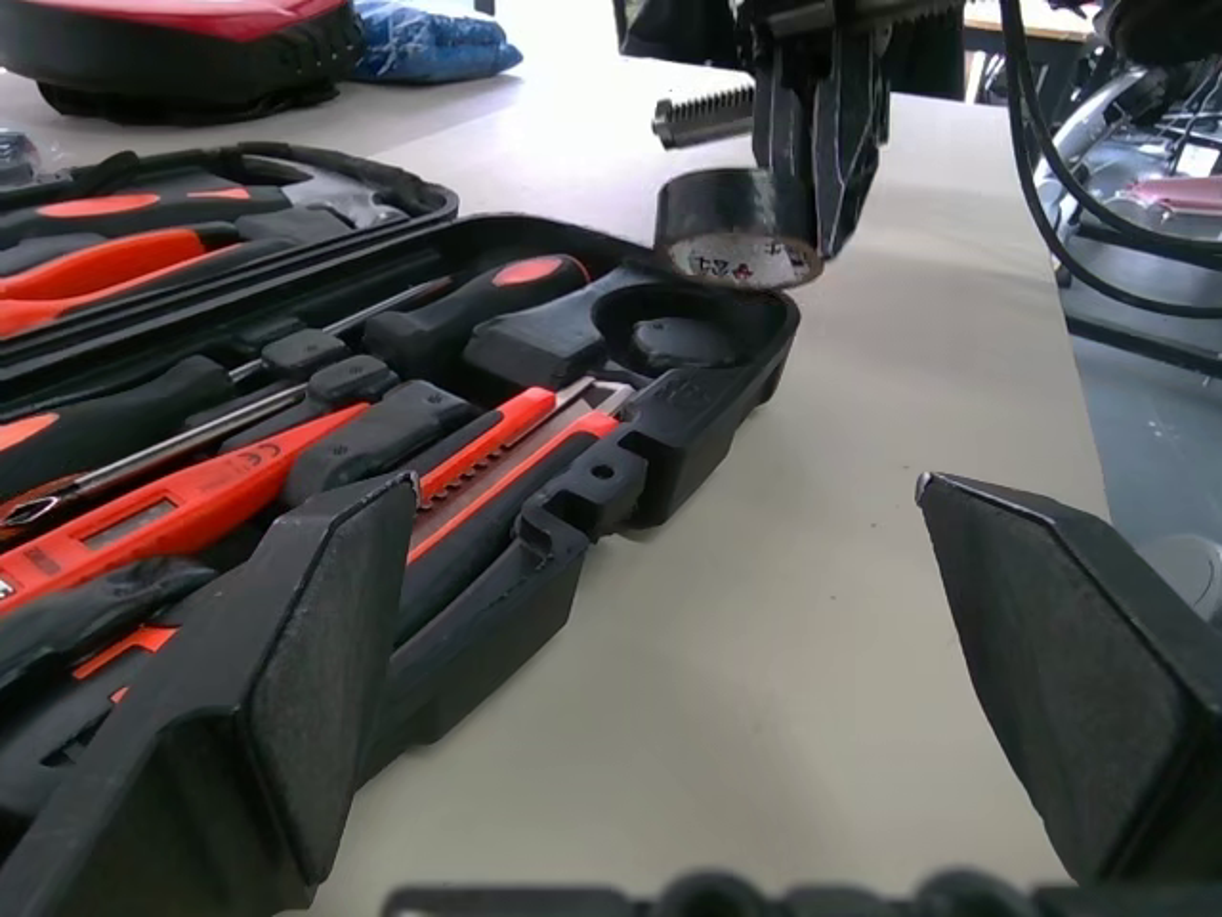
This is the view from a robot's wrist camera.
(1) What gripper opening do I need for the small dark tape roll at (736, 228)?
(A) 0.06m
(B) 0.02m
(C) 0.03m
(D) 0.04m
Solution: (D)
